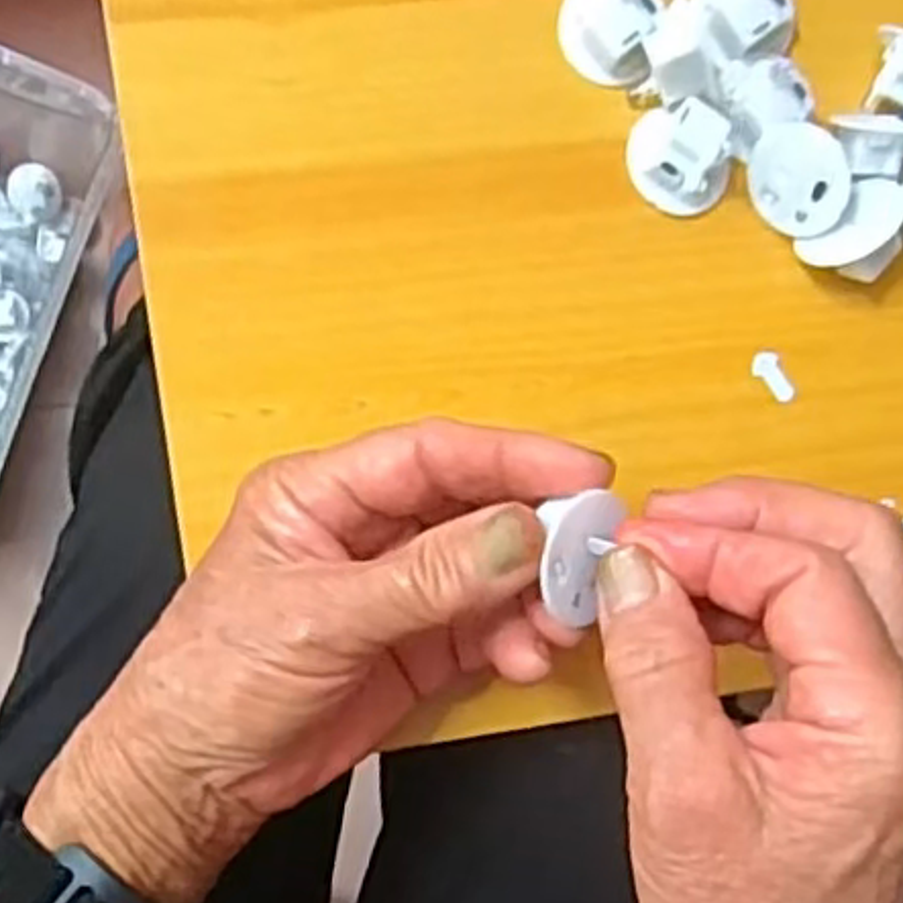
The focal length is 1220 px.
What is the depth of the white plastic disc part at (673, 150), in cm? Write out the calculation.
Edges: (688, 97), (687, 217)
True size ≈ 3.6 cm
Size in pixels = √((688 − 687)² + (217 − 97)²) = 120 px
Depth = focal length × true size / size in pixels = 1220 × 3.6 / 120 = 36.6 cm
